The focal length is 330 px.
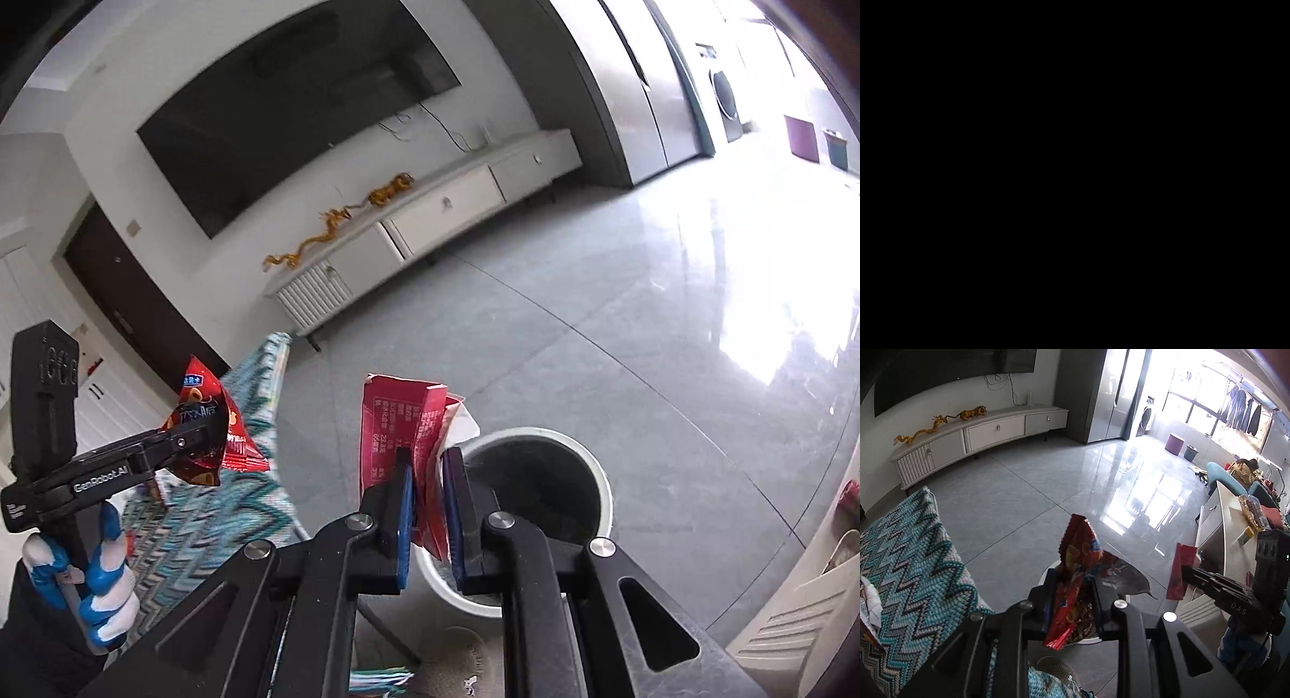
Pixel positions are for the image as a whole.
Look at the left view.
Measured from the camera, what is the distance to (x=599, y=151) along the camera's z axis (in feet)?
4.177

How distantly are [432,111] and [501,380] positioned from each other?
152.8 cm

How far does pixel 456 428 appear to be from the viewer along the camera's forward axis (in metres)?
0.123

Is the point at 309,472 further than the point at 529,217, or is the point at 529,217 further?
the point at 529,217

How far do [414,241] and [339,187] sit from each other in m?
0.509

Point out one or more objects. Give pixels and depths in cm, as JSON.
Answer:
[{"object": "grey tiled floor", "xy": [592, 322], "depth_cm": 86.3}, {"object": "flattened red packet", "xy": [401, 424], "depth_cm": 12.0}, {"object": "white-rimmed trash bin", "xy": [605, 484], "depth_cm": 32.3}]

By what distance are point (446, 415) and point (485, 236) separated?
1.691 metres

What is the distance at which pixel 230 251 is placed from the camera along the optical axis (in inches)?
57.86

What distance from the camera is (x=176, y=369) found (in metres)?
2.252

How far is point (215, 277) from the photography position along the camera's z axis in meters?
1.515

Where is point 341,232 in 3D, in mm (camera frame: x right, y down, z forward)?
(-396, -668, 1440)

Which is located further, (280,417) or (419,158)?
(419,158)

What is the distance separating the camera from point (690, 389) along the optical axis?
1.858ft

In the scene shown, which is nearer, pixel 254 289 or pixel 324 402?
pixel 324 402

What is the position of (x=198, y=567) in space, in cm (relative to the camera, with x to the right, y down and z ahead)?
(-22.7, 19.4, 23.1)

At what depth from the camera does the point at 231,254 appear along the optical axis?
4.857 feet

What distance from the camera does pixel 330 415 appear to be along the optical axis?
3.904 ft

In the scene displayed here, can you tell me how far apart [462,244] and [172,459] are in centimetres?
172.7
